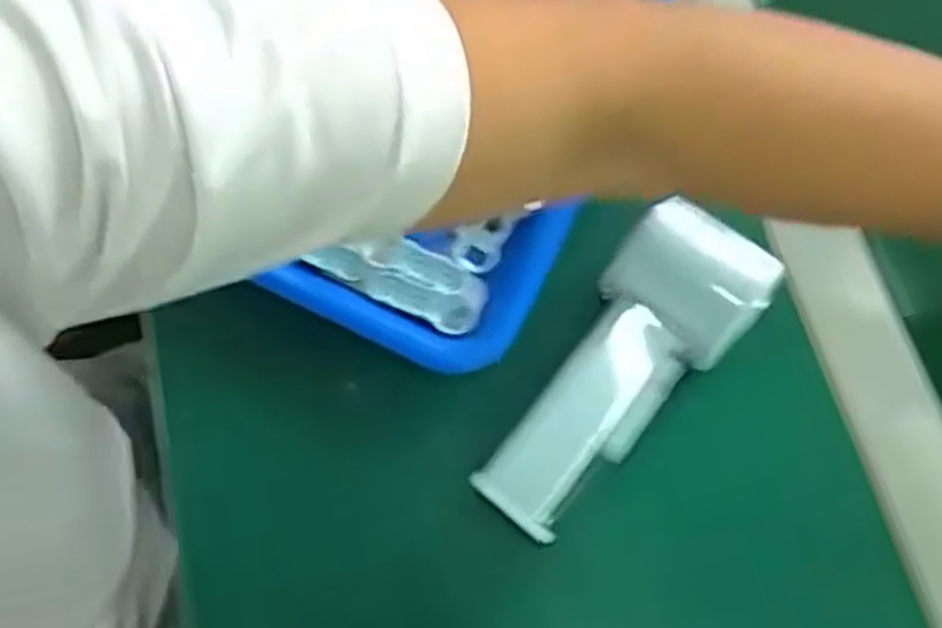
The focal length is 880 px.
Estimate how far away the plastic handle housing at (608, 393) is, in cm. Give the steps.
Endpoints: (735, 228), (504, 518)
Actual span ≈ 15.6 cm
Span in pixels = √((735 − 504)² + (518 − 228)²) = 371 px
Distance = focal length × actual span / span in pixels = 880 × 15.6 / 371 = 37.0 cm
